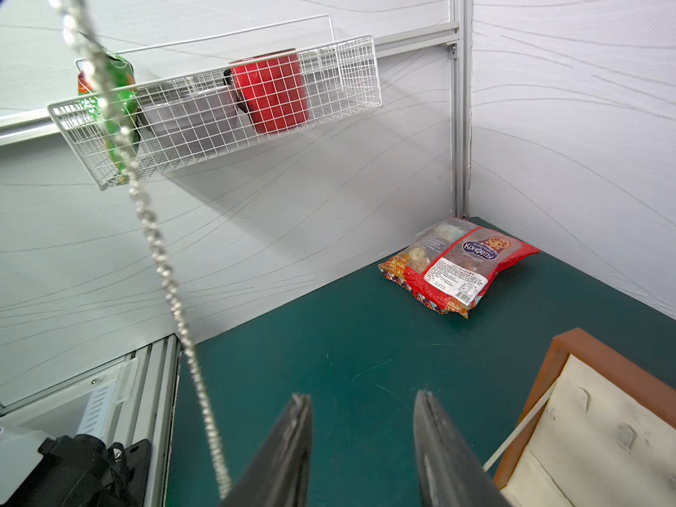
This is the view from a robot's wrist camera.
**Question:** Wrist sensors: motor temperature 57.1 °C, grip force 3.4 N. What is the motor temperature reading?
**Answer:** The motor temperature is 57.1 °C.

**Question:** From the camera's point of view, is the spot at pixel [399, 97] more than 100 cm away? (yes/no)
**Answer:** No

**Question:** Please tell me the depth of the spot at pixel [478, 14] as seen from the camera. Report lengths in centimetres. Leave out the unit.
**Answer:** 55.2

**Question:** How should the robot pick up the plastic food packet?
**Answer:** Grip it gently around the middle so the plastic doesn't tear and the contents aren't crushed.

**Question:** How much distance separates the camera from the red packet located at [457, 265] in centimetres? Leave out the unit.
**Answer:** 53.4

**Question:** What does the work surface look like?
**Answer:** It is a flat, dark green tabletop with a few light scratches.

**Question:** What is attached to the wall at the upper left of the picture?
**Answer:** A white wire basket

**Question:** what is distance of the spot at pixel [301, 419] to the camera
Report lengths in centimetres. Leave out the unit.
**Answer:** 8.5

